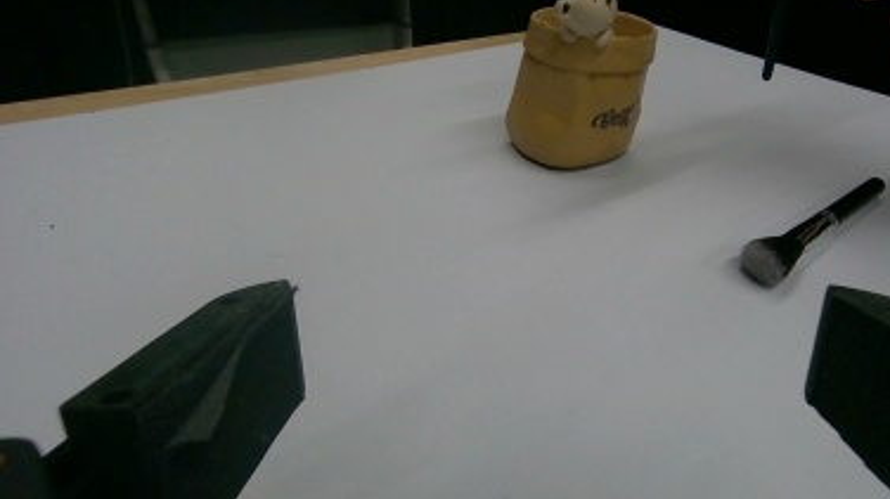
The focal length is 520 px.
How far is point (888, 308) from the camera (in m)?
0.079
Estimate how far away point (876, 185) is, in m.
0.311
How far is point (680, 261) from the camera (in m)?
0.254
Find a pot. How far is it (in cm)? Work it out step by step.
Pixel: (578, 91)
Opposite edges: (522, 64), (642, 94)
Apparent size = √((642 - 522)² + (94 - 64)²) = 124 px
Physical size ≈ 7.3 cm
Depth = focal length × physical size / apparent size = 520 × 7.3 / 124 = 30.6 cm
